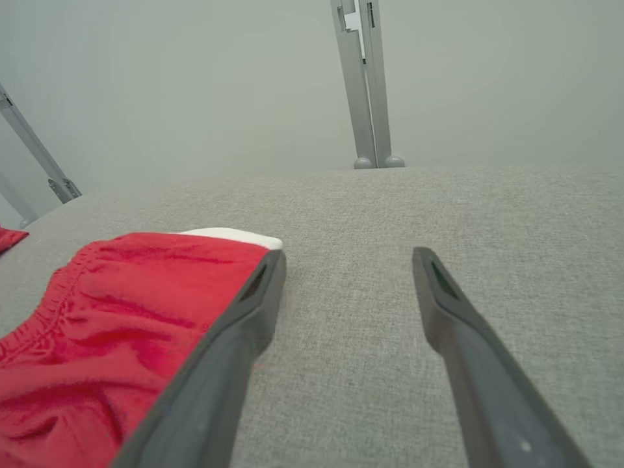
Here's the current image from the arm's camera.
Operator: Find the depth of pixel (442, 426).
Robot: ~0.130 m
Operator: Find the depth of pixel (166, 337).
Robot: ~0.160 m
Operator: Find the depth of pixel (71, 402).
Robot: ~0.142 m
